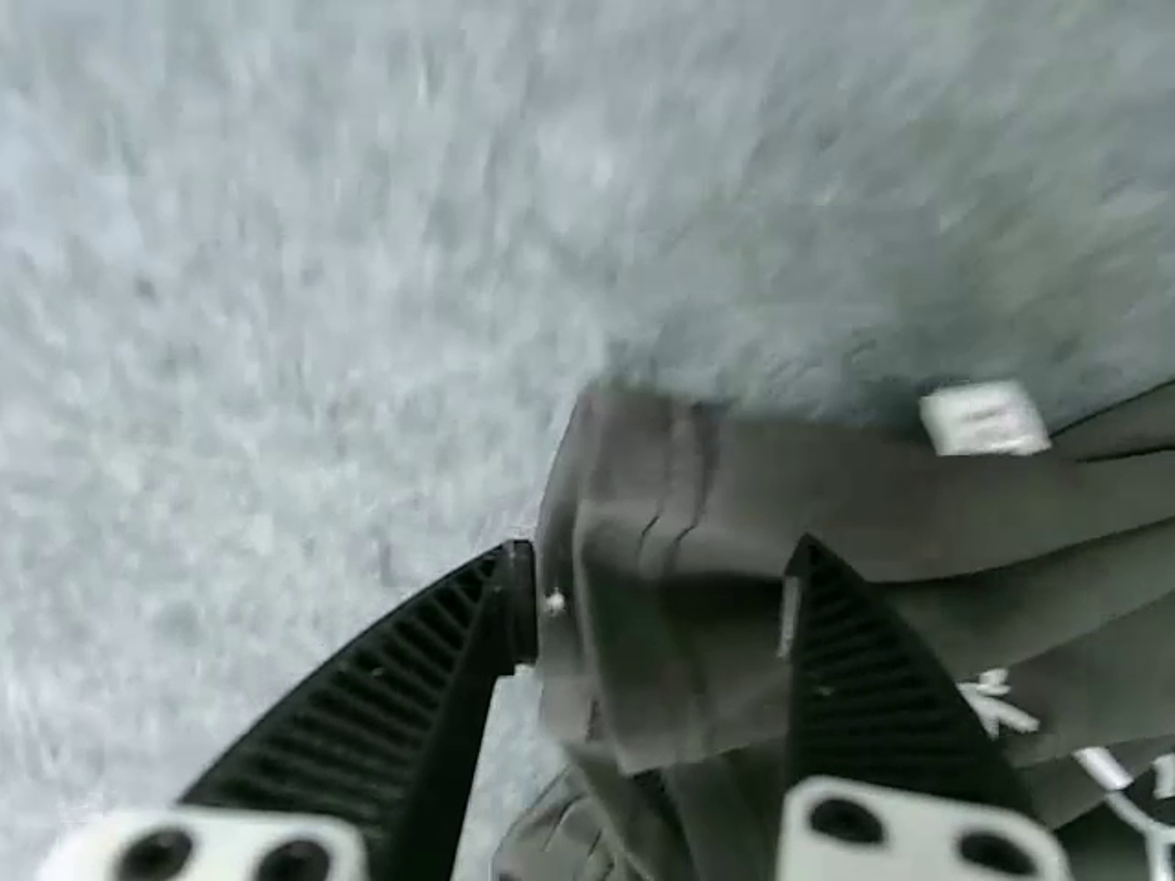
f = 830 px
The span of the small white tag seen at 984,417 from edge to edge is 13 mm.
From the lens, the small white tag seen at 984,417 is about 155 mm away.
